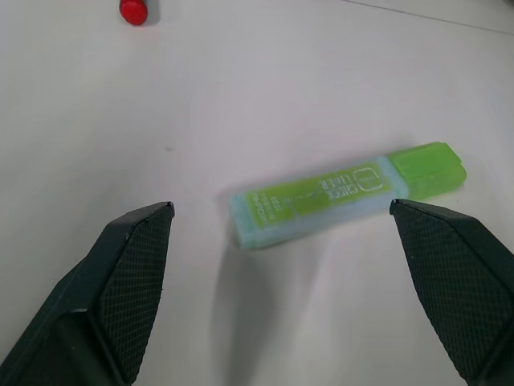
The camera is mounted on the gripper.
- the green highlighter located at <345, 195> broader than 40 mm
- No.
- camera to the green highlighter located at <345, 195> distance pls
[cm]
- 14.1 cm.
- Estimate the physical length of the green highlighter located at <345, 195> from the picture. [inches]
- 4.6 in.
